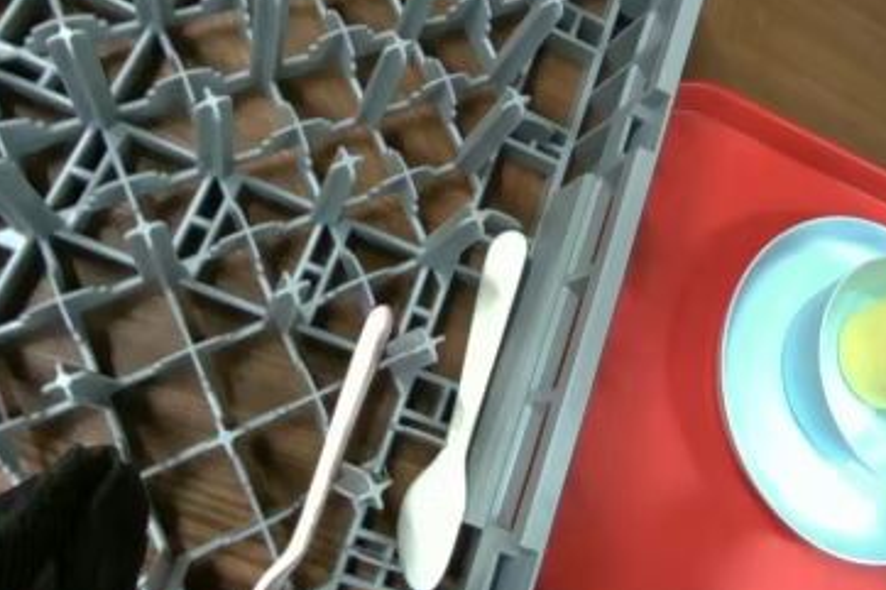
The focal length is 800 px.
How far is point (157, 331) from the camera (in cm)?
33.3
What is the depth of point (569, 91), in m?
0.426
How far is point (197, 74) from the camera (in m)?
0.336
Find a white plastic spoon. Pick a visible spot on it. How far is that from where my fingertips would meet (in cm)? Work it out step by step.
Where the fingertips would meet: at (517, 489), depth ≈ 9.5 cm
White plastic spoon: at (434, 500), depth ≈ 32.5 cm
Forward = object depth - fingertip depth = 32.5 - 9.5 = 23.0 cm
Right of the fingertips ≈ -3.6 cm
Down from the fingertips ≈ 8.6 cm
Straight-line distance = sqrt(forward^2 + right^2 + down^2) = sqrt(23.0^2 + (-3.6)^2 + 8.6^2) = 24.8 cm
